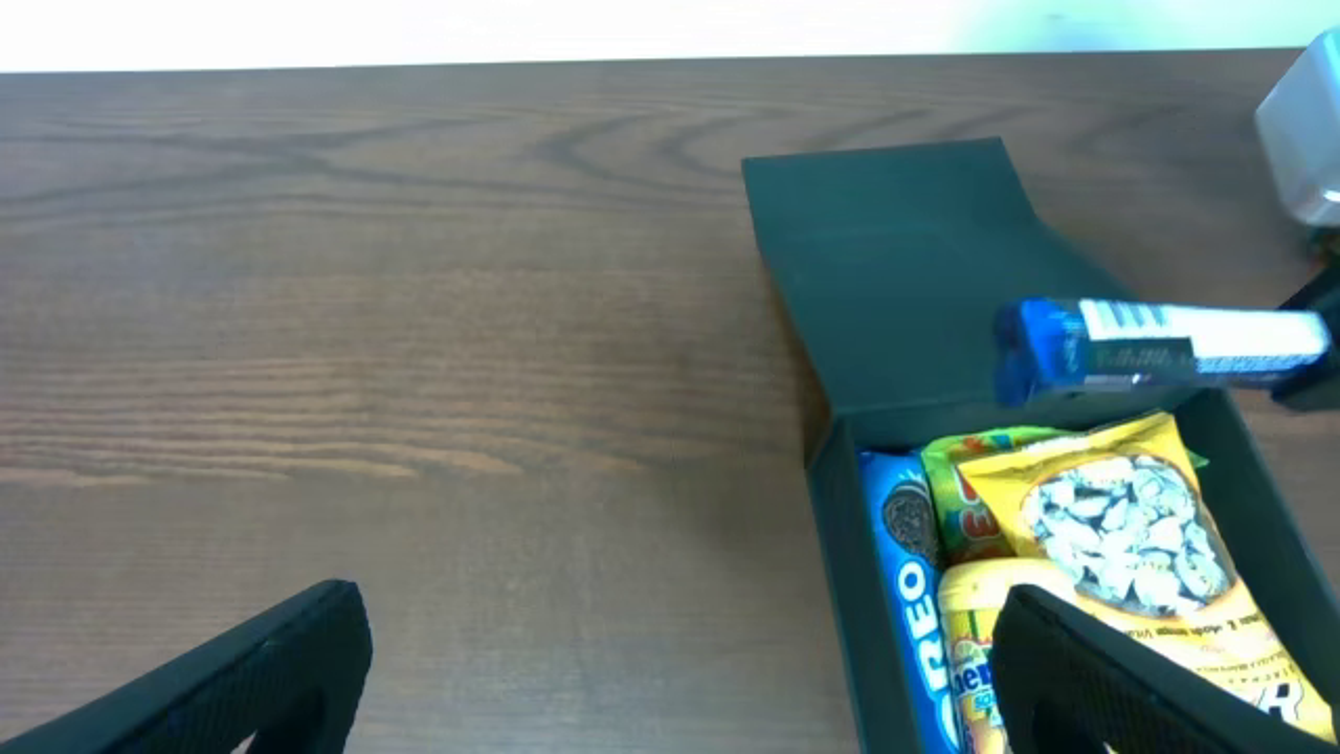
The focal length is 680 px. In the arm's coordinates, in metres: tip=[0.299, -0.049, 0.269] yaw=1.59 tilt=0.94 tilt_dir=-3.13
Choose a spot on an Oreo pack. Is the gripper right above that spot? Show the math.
Oreo pack: at (895, 484)
Spot straight below the gripper: (661, 703)
Offset right in the image ≈ 0.117 m
Offset up in the image ≈ 0.100 m
Image right, in the arm's axes = (cos(yaw), sin(yaw)) = (cos(1.59), sin(1.59)) = (-0.019, 1.000)
Image up, in the arm's axes = (-sin(yaw), cos(yaw)) = (-1.000, -0.019)
Move = offset right · image right + offset up · image up = 0.117 · (-0.019, 1.000) + 0.100 · (-1.000, -0.019) = (-0.102, 0.115) m
Target = tip + move = (0.299, -0.049) + (-0.102, 0.115) = (0.197, 0.066) m
Length of the move = √((-0.102)² + 0.115²) = 0.154 m
Lined up (within 0.02 m)? 0.154 ≥ 0.02, so no
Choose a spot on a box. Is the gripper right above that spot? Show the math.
Box: at (905, 239)
Spot straight below the gripper: (661, 703)
Offset right in the image ≈ 0.164 m
Offset up in the image ≈ 0.290 m
Image right, in the arm's axes = (cos(yaw), sin(yaw)) = (cos(1.59), sin(1.59)) = (-0.019, 1.000)
Image up, in the arm's axes = (-sin(yaw), cos(yaw)) = (-1.000, -0.019)
Move = offset right · image right + offset up · image up = 0.164 · (-0.019, 1.000) + 0.290 · (-1.000, -0.019) = (-0.293, 0.158) m
Target = tip + move = (0.299, -0.049) + (-0.293, 0.158) = (0.006, 0.109) m
Length of the move = √((-0.293)² + 0.158²) = 0.333 m
Lined up (within 0.02 m)? 0.333 ≥ 0.02, so no
